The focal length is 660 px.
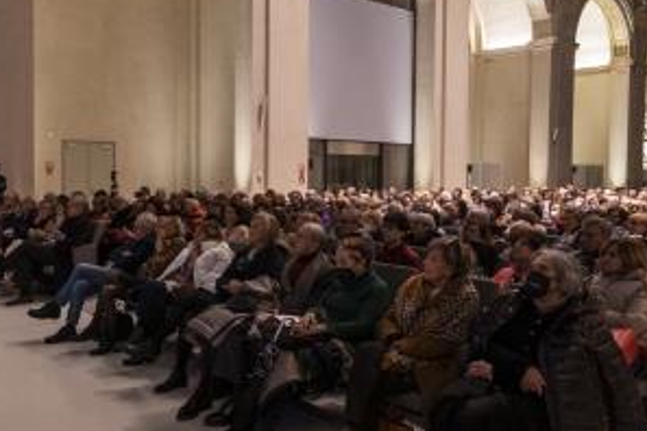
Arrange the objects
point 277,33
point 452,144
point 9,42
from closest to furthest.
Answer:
point 9,42 → point 277,33 → point 452,144

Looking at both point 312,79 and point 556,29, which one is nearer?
point 312,79

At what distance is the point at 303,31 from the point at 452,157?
6.01 metres

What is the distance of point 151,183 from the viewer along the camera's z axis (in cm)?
1559

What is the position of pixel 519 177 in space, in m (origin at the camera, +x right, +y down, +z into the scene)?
(6.35, -1.28, 22.06)

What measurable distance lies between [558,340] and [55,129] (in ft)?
43.3

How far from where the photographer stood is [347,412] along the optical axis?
3377mm

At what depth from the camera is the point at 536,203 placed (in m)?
10.00

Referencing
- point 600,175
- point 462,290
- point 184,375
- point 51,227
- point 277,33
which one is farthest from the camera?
point 600,175

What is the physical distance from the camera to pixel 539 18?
21.3m

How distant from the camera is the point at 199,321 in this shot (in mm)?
4149

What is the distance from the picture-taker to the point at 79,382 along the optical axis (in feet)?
15.1

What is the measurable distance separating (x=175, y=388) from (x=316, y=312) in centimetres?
126

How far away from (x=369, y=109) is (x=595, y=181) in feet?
42.2

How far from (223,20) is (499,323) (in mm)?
12714

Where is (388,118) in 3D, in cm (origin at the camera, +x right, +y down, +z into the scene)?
(169, -258, 1752)

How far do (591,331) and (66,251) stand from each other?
5.81m

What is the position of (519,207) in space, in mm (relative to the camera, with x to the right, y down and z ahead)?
(2290, -101, 7963)

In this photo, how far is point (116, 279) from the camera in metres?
5.55

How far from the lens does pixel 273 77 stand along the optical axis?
14171 millimetres

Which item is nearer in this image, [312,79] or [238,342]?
[238,342]

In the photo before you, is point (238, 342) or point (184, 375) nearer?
point (238, 342)

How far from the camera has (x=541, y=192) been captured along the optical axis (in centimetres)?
1483
